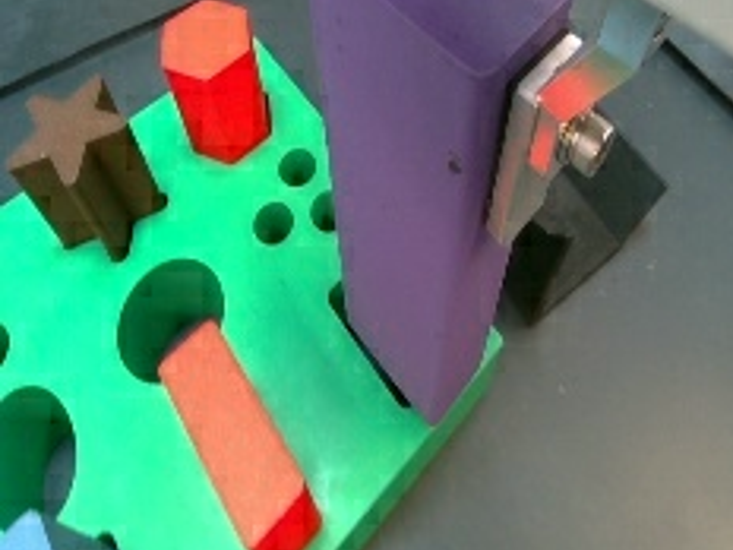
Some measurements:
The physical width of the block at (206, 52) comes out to 46 millimeters.
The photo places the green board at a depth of 267 millimeters.
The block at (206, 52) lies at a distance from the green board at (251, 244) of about 79 millimeters.
